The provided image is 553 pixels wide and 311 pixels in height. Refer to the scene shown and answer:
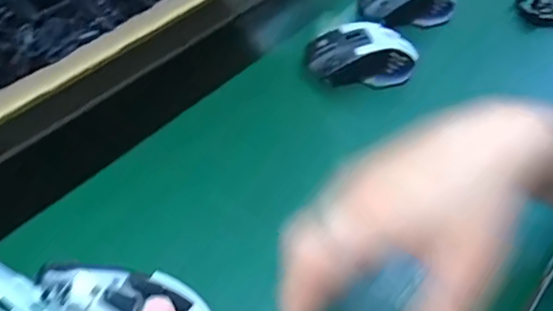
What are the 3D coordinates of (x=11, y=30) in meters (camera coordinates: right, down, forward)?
(-0.191, -0.088, 0.395)

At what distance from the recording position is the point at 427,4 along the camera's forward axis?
22.49 inches

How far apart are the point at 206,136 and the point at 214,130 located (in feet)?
0.033

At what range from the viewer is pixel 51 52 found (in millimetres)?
406

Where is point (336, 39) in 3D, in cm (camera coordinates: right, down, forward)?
(6.0, -11.2, 51.1)

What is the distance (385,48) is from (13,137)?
1.131 ft

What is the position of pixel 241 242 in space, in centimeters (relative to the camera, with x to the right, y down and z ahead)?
(-3.4, 8.7, 49.3)

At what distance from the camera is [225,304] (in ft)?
1.566

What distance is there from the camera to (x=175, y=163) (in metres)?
0.490

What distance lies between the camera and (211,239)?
48.9 centimetres

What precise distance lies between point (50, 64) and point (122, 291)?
0.741 feet

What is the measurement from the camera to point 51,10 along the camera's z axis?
0.424 m

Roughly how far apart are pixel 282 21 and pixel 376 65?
0.163 metres

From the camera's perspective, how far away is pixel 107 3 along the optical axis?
440 millimetres

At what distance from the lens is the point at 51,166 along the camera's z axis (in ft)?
1.647

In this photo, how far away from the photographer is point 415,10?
0.567 metres
